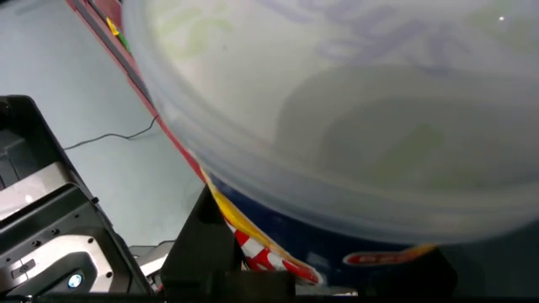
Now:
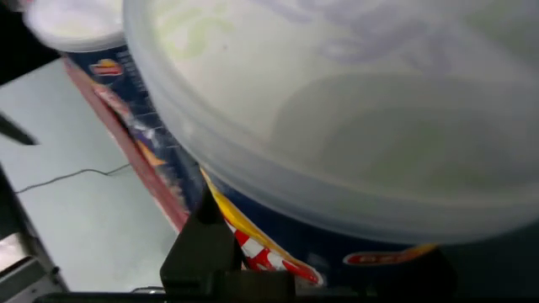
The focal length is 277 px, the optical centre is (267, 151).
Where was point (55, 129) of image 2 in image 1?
[76, 95]
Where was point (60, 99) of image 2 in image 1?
[78, 66]
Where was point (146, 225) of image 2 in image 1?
[169, 186]
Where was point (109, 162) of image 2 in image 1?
[130, 126]
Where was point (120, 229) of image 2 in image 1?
[144, 189]
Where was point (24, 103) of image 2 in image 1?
[44, 71]
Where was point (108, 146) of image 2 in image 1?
[128, 111]
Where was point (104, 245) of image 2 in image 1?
[130, 204]
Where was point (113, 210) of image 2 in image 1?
[136, 172]
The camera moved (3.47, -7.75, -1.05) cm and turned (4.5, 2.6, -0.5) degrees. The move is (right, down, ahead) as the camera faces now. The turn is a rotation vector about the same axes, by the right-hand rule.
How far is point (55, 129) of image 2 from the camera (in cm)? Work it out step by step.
Same point in image 1: (76, 95)
Lens distortion: small
Corrected for the turn = (76, 95) rotated by (-4.5, -2.6, 0.5) degrees = (60, 114)
Parallax in y = 114 - 129 = -15 px
Pixels from centre = 114 - 151 = -37 px
Depth = (focal length * move down - pixels from centre * move ahead) / parallax = (277 * (-7.75) - (-37) * (-1.05)) / (-15) = (-2146.75 - 38.85) / (-15) = -2185.6 / (-15) = 145.7 cm
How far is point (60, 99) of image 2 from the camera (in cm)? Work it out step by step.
Same point in image 1: (78, 66)
Lens distortion: small
Corrected for the turn = (78, 66) rotated by (-4.5, -2.6, 0.5) degrees = (64, 85)
Parallax in y = 85 - 99 = -14 px
Pixels from centre = 85 - 151 = -66 px
Depth = (focal length * move down - pixels from centre * move ahead) / parallax = (277 * (-7.75) - (-66) * (-1.05)) / (-14) = (-2146.75 - 69.3) / (-14) = -2216.05 / (-14) = 158.3 cm
